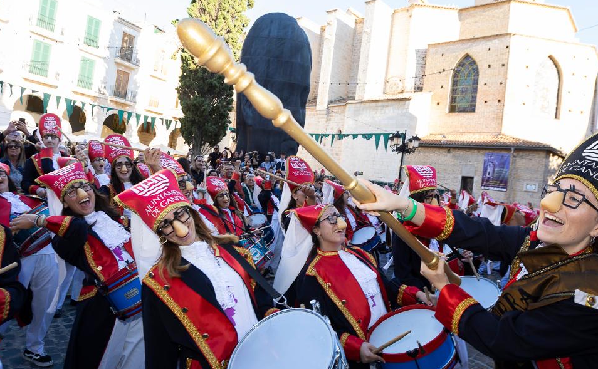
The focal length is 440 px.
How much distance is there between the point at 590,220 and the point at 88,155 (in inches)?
342

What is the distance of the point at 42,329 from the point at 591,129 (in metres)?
39.6

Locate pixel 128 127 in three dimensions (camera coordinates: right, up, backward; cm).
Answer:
(-1479, 495, -3703)

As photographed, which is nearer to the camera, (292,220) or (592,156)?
(592,156)

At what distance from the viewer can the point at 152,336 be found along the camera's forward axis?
293 cm

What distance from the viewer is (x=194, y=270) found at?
122 inches

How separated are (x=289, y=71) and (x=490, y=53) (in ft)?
63.7

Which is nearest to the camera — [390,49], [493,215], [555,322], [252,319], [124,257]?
[555,322]

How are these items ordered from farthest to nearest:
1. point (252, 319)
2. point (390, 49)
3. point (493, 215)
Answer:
point (390, 49), point (493, 215), point (252, 319)

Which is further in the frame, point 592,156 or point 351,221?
point 351,221

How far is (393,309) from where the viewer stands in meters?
4.15

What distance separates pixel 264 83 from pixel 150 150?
1237cm

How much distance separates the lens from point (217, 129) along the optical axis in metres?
22.4

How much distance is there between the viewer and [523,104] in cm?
3044

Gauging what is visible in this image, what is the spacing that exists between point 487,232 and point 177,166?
436 cm

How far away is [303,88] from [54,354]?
15347 millimetres

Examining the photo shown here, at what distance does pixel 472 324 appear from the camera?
2.09 metres

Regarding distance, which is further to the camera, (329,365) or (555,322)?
(329,365)

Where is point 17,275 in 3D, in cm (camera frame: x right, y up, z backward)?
(-205, -66, -313)

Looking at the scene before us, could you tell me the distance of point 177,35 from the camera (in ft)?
5.16

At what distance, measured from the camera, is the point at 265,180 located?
1122cm

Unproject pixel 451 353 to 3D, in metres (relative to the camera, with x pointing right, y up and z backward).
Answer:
(1.15, -1.27, -3.39)

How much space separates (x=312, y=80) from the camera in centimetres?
3993
